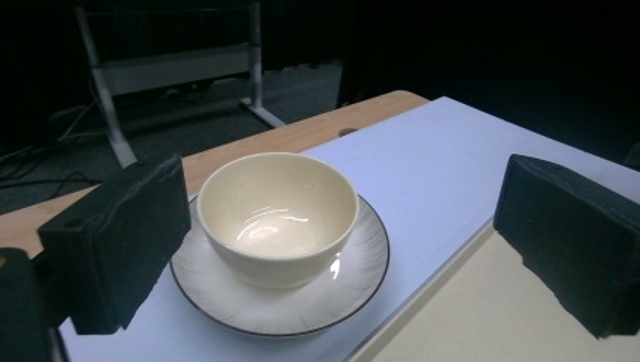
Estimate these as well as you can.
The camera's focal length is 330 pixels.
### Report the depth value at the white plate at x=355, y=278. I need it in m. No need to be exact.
The white plate at x=355, y=278 sits about 0.27 m away.

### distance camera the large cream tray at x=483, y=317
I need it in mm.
About 260 mm.

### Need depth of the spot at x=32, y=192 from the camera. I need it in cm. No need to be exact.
About 134 cm.

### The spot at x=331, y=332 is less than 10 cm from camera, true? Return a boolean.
false

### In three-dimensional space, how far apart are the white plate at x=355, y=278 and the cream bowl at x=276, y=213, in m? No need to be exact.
Approximately 0.10 m.

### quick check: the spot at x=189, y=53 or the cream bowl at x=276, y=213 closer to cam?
Closer: the cream bowl at x=276, y=213

